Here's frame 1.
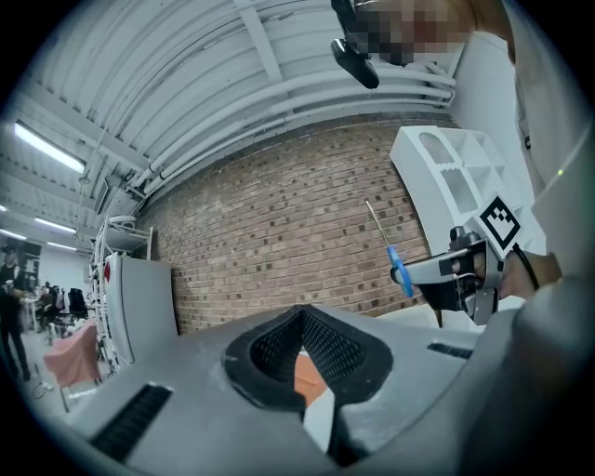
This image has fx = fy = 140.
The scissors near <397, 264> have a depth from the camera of 16.7 centimeters.
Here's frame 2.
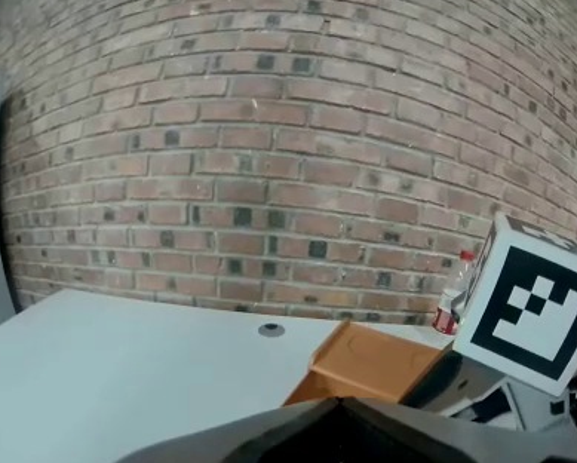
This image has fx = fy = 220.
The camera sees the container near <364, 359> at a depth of 26.9 centimeters.
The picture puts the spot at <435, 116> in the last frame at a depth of 46.3 centimeters.
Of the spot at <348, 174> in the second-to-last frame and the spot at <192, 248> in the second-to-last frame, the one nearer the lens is the spot at <348, 174> in the second-to-last frame.
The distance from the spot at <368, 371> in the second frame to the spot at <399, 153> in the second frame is 47.0 centimeters.
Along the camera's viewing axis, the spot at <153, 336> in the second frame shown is 41.6 centimeters out.
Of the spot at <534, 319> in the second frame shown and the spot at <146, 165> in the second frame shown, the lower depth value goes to the spot at <534, 319> in the second frame shown.
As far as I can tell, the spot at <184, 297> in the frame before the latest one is 106.4 centimeters from the camera.
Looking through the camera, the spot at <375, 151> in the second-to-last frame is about 94.3 centimeters away.
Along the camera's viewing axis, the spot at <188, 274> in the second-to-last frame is 110.2 centimeters out.
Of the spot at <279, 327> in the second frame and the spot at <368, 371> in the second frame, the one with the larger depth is the spot at <279, 327> in the second frame.
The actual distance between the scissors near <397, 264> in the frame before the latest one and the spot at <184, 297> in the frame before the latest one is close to 161.9 centimeters.
